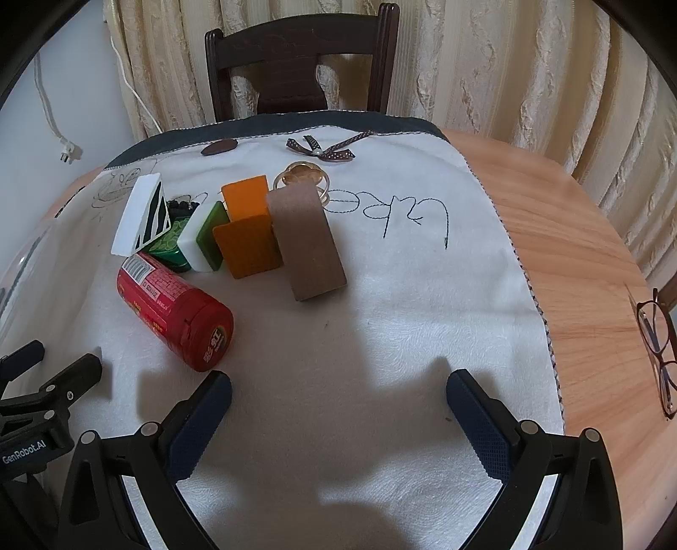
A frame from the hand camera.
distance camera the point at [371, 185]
0.199 metres
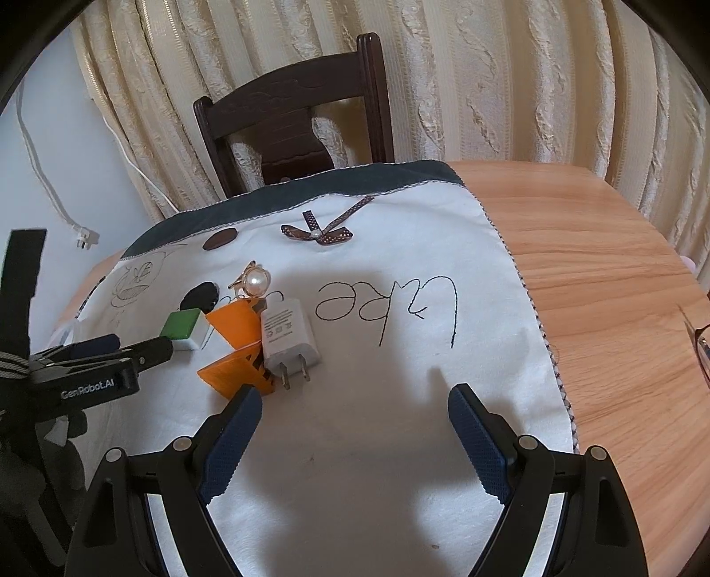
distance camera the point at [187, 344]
0.181 metres
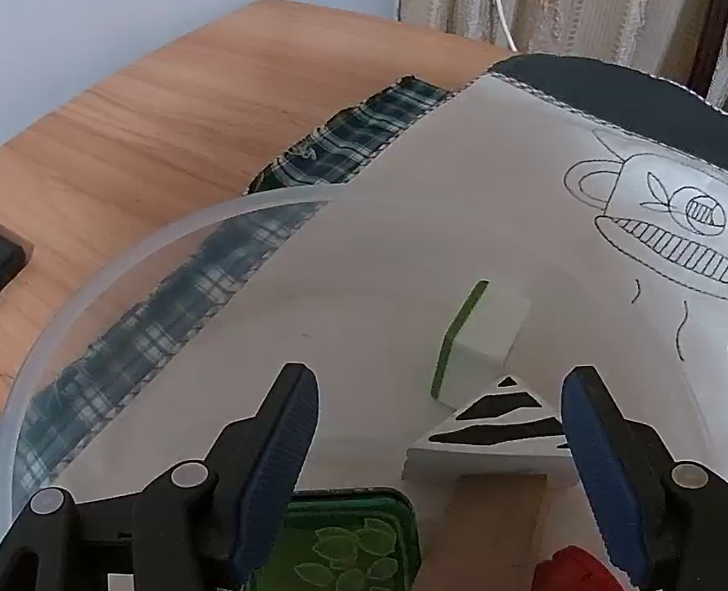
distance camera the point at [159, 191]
0.263 metres
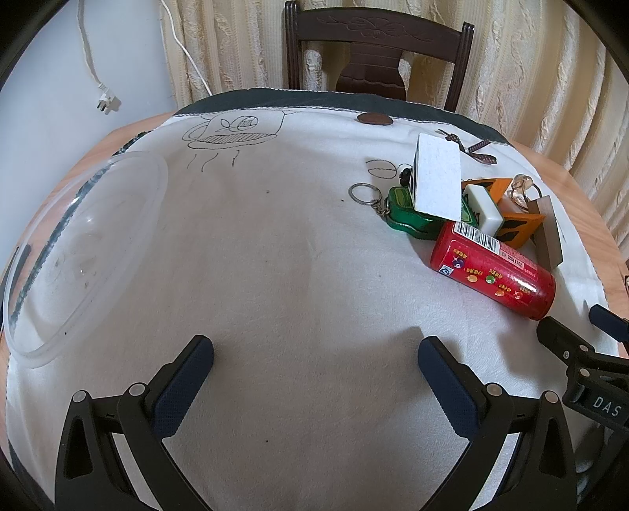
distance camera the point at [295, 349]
0.109 metres
